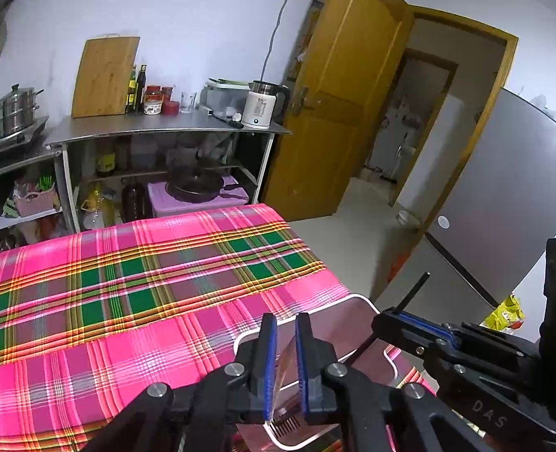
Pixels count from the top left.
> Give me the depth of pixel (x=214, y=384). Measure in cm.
Approximately 6.7 centimeters.
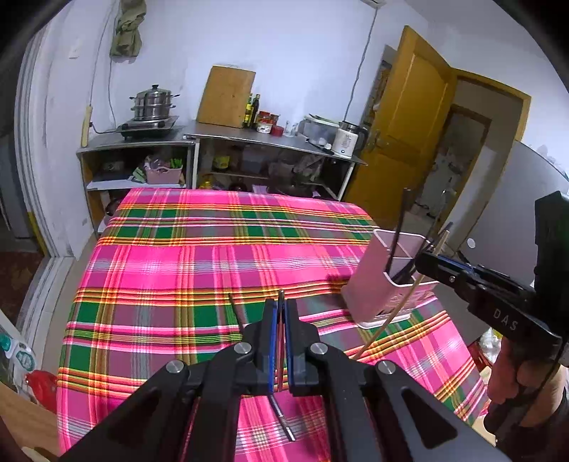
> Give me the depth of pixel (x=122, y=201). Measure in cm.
Approximately 44.7 centimeters.
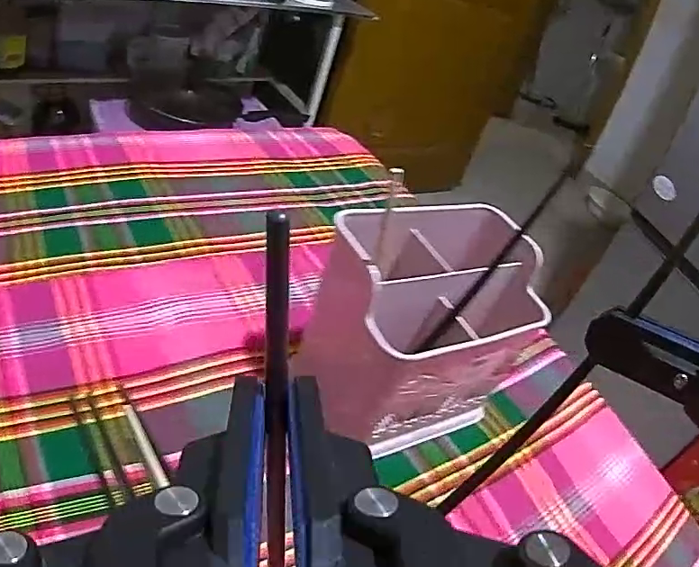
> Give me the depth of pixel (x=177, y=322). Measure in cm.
Approximately 40.8 centimeters.
